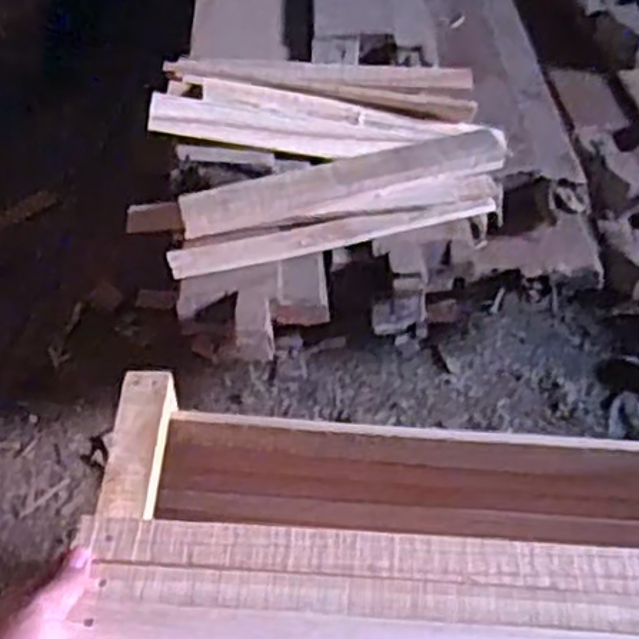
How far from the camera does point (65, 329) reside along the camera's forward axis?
116.8 centimetres

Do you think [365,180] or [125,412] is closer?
[125,412]

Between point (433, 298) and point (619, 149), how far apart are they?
359 millimetres

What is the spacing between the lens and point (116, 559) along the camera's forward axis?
1.965ft

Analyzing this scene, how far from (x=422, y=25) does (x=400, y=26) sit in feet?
0.080

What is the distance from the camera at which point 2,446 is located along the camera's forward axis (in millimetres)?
1063

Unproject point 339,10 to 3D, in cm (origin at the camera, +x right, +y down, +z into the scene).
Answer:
(2.2, -33.4, 95.9)

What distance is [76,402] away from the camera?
1.111 m

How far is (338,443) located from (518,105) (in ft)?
1.431

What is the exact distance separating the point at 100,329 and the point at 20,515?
26.9 cm

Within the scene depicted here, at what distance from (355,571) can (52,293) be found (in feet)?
2.424

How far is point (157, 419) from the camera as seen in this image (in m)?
0.682

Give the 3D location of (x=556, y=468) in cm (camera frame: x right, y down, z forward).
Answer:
(19.6, 12.3, 72.9)

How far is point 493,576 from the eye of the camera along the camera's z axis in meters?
0.588

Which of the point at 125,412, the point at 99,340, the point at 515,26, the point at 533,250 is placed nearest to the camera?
the point at 125,412

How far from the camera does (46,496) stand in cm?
102.1

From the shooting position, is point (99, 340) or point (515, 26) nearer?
point (515, 26)

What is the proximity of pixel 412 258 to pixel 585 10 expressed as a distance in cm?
63.6

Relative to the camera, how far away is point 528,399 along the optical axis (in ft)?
3.675

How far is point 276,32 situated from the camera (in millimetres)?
951

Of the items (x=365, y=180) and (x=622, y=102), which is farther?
(x=622, y=102)

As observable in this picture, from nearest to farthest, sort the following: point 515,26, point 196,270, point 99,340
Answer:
point 196,270
point 515,26
point 99,340

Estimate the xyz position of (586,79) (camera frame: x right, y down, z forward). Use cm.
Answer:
(35.0, -31.4, 115.5)
